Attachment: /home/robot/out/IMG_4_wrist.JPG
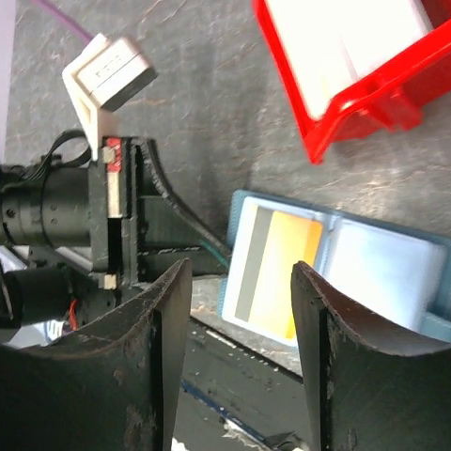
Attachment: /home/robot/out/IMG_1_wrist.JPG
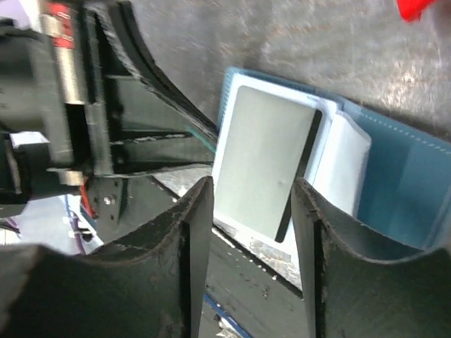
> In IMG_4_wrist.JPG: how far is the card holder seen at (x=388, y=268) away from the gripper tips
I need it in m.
0.104m
